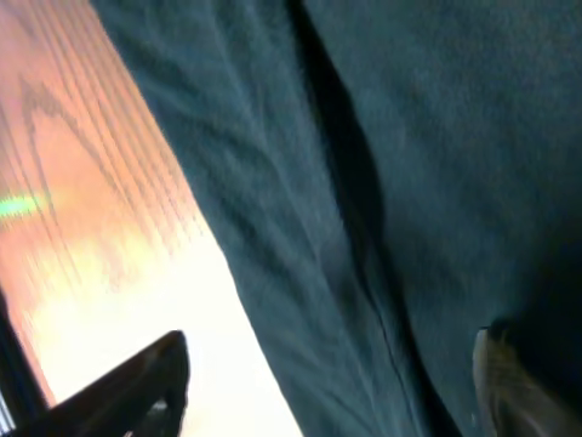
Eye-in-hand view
Which way in the onboard image, up or down, gets the tool pointing at the dark fabric at pixel <441, 151>? Return JSON. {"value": "up"}
Is the dark fabric at pixel <441, 151> located on the left relative to the gripper in this image? Return JSON. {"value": false}
Would the hand remain short of the dark fabric at pixel <441, 151> following a 5 centimeters forward move along its axis? Return JSON. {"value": false}
